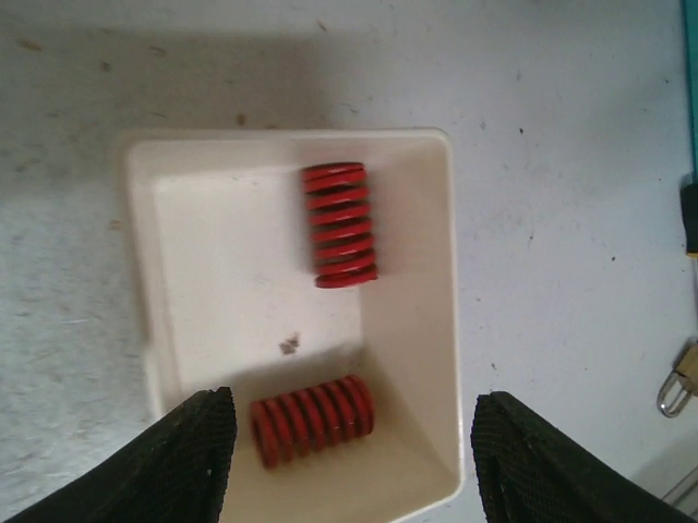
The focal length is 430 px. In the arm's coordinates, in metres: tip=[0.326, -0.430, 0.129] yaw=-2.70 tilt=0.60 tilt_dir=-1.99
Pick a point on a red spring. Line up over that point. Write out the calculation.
Red spring: at (325, 414)
Spot straight below the gripper: (246, 323)
Error right in the image ~ 0.028 m
Error up in the image ~ -0.039 m
Image right, in the arm's axes = (cos(yaw), sin(yaw)) = (cos(-2.70), sin(-2.70)) = (-0.904, -0.427)
Image up, in the arm's axes = (-sin(yaw), cos(yaw)) = (0.427, -0.904)
Move = error right * image right + error up * image up = 0.028 * (-0.904, -0.427) + (-0.039) * (0.427, -0.904) = (-0.042, 0.023) m
Goal = tip + move = (0.326, -0.430) + (-0.042, 0.023) = (0.284, -0.407) m
Length of the move = sqrt((-0.042)**2 + 0.023**2) = 0.048 m
Lined up before moving (within 0.02 m)? 0.048 >= 0.02, so no
